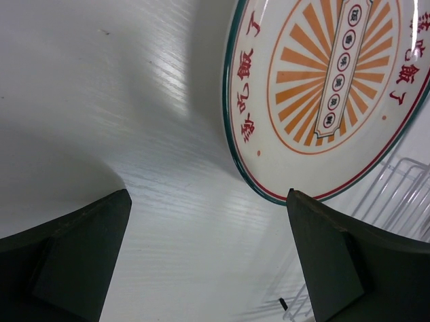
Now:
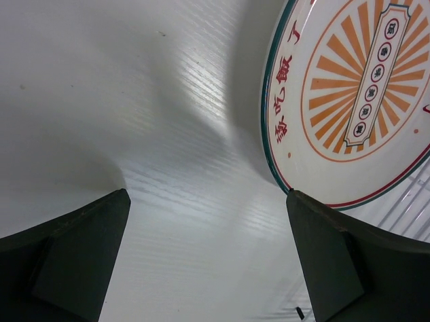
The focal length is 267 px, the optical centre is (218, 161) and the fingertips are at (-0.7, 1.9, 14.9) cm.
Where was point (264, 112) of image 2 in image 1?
[227, 112]
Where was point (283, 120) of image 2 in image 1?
[249, 118]
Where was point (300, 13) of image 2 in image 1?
[257, 3]
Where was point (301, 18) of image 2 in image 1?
[259, 8]
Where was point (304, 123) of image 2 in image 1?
[272, 118]
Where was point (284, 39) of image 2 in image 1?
[242, 31]
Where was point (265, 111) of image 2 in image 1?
[228, 111]
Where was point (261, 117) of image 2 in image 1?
[224, 118]
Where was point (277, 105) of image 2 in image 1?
[241, 103]
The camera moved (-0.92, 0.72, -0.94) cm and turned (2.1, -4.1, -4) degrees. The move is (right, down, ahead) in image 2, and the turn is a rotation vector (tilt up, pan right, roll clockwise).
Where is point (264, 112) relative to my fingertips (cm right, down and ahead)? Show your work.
Match in image 1: (227, 112)
Lens distortion: small
Corrected for the turn = (227, 112) rotated by (-2.1, 4.1, 4) degrees = (249, 123)
Parallax in x = 249 − 264 = -15 px
Pixels from centre = 249 − 218 = 31 px
Depth = (focal length × move right − pixels from centre × move ahead) ÷ parallax = (267 × (-0.92) − 31 × (-0.94)) ÷ (-15) = (-245.64 − (-29.14)) ÷ (-15) = -216.5 ÷ (-15) = 14.4 cm
Right of the camera = (x − centre x) × depth ÷ focal length = (264 − 218) × 14.4 ÷ 267 = 2.5 cm
Down from the camera = (y − centre y) × depth ÷ focal length = (112 − 161) × 14.4 ÷ 267 = -2.6 cm
Offset = (right, down, depth) − fingertips = (2.5, -2.6, 14.4) − (-0.7, 1.9, 14.9) = (3.2, -4.5, -0.5) cm
Between the fingers? no
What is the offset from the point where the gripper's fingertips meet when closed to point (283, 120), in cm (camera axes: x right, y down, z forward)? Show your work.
Match in image 1: (249, 118)
Lens distortion: small
Corrected for the turn = (249, 118) rotated by (-2.1, 4.1, 4) degrees = (271, 130)
Parallax in x = 271 − 283 = -12 px
Pixels from centre = 271 − 218 = 53 px
Depth = (focal length × move right − pixels from centre × move ahead) ÷ parallax = (267 × (-0.92) − 53 × (-0.94)) ÷ (-12) = (-245.64 − (-49.82)) ÷ (-12) = -195.82 ÷ (-12) = 16.3 cm
Right of the camera = (x − centre x) × depth ÷ focal length = (283 − 218) × 16.3 ÷ 267 = 4.0 cm
Down from the camera = (y − centre y) × depth ÷ focal length = (120 − 161) × 16.3 ÷ 267 = -2.5 cm
Offset = (right, down, depth) − fingertips = (4.0, -2.5, 16.3) − (-0.7, 1.9, 14.9) = (4.7, -4.4, 1.4) cm
Between the fingers? no
